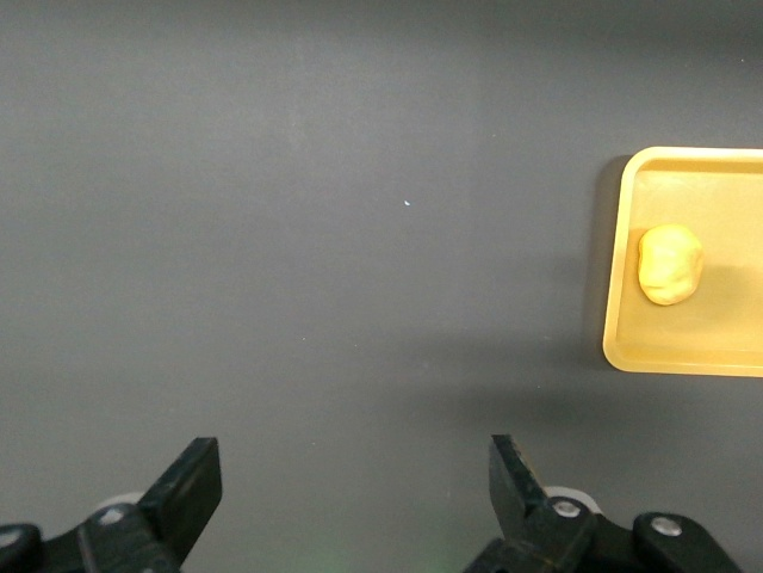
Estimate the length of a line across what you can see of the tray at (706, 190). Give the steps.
Physical span ≈ 26.3 cm
Edges: (682, 372), (688, 148)
Apparent span = √((688 - 682)² + (372 - 148)²) = 224 px
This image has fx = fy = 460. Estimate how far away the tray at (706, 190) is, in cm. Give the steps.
Depth = focal length · physical span / apparent span = 460 · 26.3 / 224 = 54.0 cm
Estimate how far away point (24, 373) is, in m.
0.62
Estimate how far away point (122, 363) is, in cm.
61.4
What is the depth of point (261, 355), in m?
0.60
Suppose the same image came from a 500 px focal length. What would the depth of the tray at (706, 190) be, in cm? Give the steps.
Depth = focal length · physical span / apparent span = 500 · 26.3 / 224 = 58.7 cm
